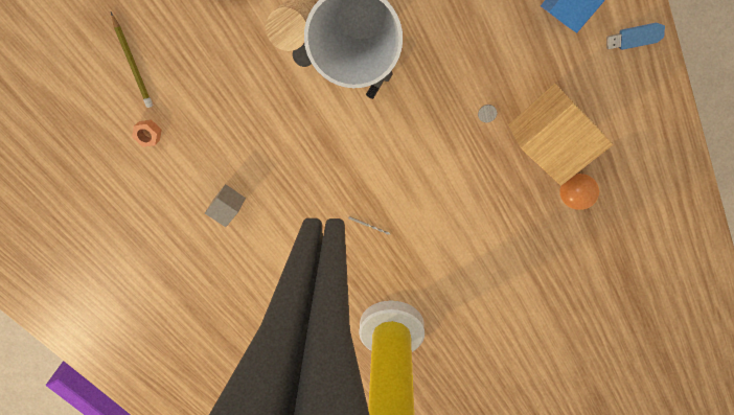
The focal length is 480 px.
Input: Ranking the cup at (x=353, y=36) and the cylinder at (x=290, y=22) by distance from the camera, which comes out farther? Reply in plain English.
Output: Comparing the cup at (x=353, y=36) with the cylinder at (x=290, y=22), the object at greater depth is the cup.
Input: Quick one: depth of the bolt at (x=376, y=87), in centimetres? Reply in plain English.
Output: The z-distance from the camera to the bolt at (x=376, y=87) is 49.1 cm.
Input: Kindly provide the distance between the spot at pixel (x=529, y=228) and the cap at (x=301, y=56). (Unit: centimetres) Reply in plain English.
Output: The segment joining the spot at pixel (x=529, y=228) and the cap at (x=301, y=56) has a length of 33.4 cm.
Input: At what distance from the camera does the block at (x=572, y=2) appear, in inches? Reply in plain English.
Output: The distance between the lens and the block at (x=572, y=2) is 16.6 in.
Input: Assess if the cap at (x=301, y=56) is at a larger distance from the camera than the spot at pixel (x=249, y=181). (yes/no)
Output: No
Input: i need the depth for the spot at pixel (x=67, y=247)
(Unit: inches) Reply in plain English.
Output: In camera coordinates, the spot at pixel (x=67, y=247) has a depth of 25.1 in.
